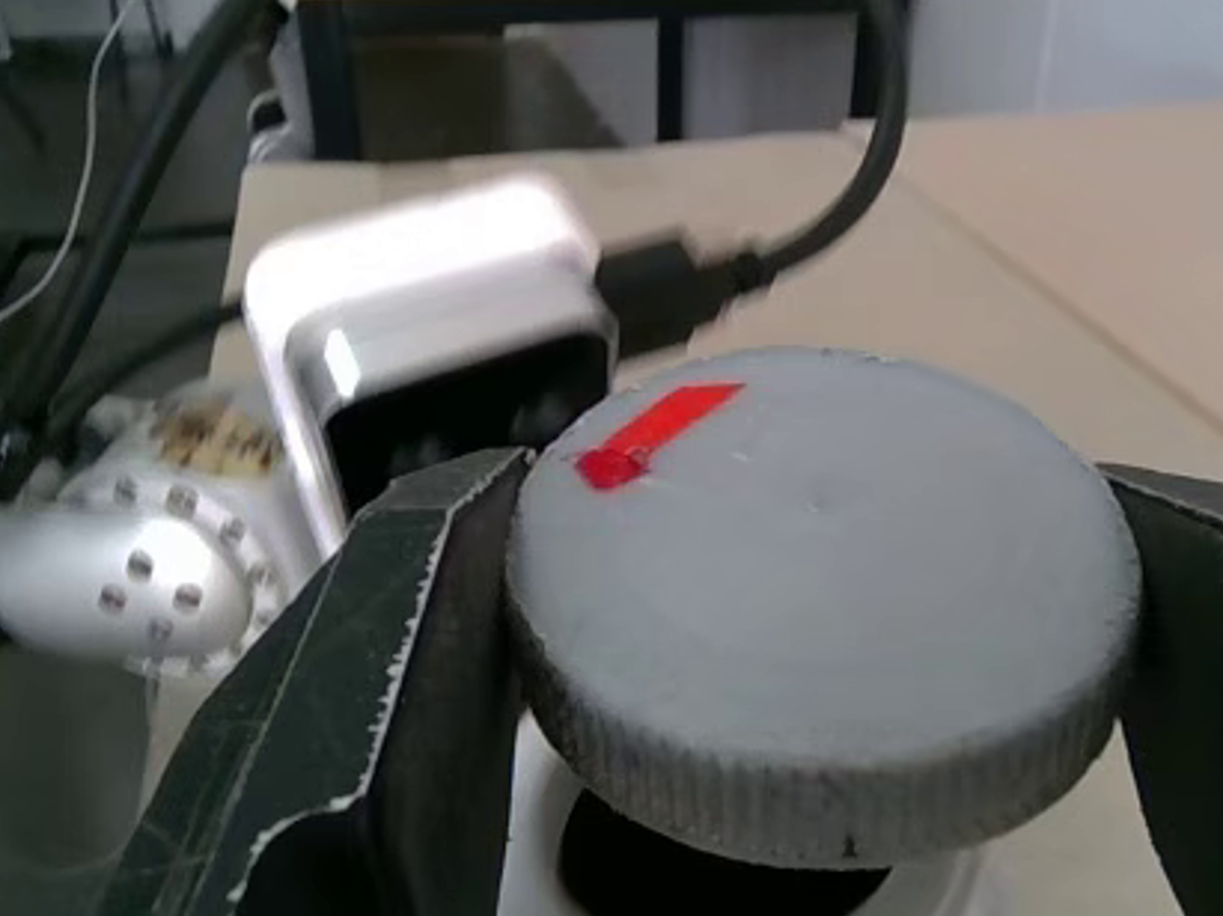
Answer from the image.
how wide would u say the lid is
4.6 centimetres.
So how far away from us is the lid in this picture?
8.6 centimetres.
